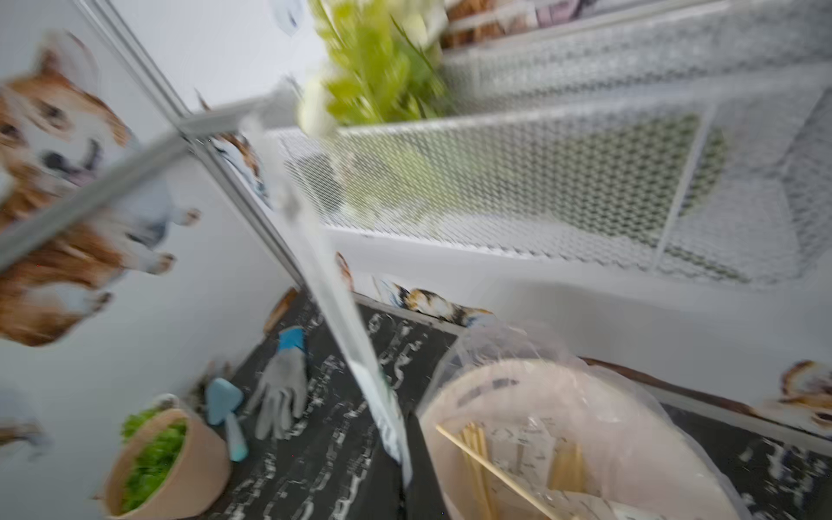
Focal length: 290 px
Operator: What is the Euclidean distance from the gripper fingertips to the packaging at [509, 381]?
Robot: Around 184 mm to the packaging at [509, 381].
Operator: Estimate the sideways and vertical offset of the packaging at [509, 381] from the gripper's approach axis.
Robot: Move the gripper 85 mm to the right and 109 mm down.
